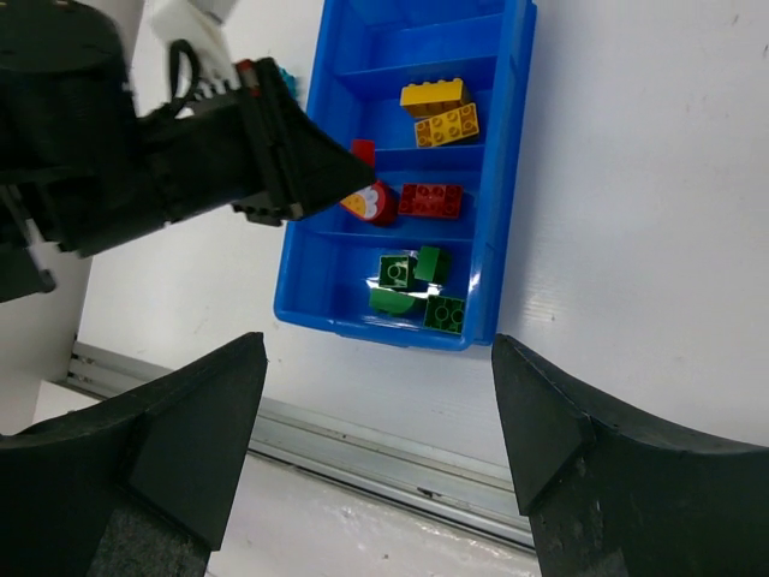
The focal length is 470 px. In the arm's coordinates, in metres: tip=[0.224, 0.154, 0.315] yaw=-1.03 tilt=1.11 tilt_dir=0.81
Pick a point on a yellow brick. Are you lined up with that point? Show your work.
Yellow brick: pixel (430, 99)
Where the gripper would land, going straight down: (552, 359)
Gap right in the picture ≈ -0.092 m
Gap up in the picture ≈ 0.248 m
Picture right, in the arm's axes = (cos(yaw), sin(yaw)) = (cos(-1.03), sin(-1.03)) = (0.515, -0.857)
Picture up, in the arm's axes = (-sin(yaw), cos(yaw)) = (0.857, 0.515)
Move = gap right × picture right + gap up × picture up = -0.092 × (0.515, -0.857) + 0.248 × (0.857, 0.515) = (0.165, 0.207) m
New position = tip + move = (0.224, 0.154) + (0.165, 0.207) = (0.389, 0.361) m
Distance to move = √(0.165² + 0.207²) = 0.265 m
Lined up (within 0.02 m)? 0.265 ≥ 0.02, so no
